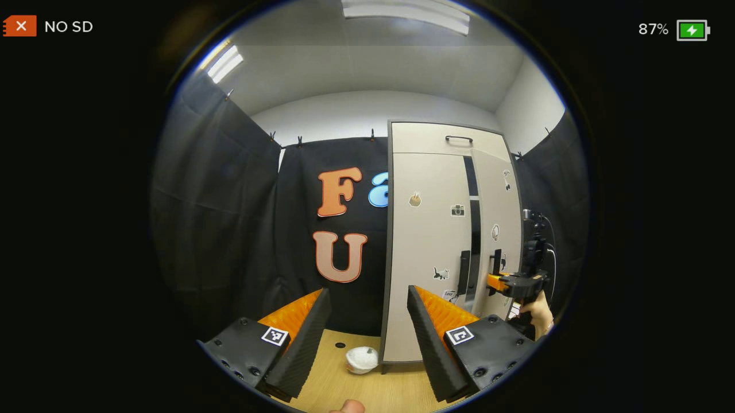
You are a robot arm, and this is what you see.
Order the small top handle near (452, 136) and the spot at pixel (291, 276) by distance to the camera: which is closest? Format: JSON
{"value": "small top handle near (452, 136)"}
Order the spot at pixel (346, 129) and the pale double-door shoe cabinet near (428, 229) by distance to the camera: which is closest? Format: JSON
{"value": "pale double-door shoe cabinet near (428, 229)"}
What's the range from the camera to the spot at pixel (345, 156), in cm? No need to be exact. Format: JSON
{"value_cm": 120}
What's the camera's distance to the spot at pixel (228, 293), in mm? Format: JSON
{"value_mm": 552}
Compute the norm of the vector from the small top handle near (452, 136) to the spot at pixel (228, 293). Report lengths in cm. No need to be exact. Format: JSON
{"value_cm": 115}
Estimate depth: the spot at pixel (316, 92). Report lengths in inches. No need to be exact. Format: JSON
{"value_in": 83}
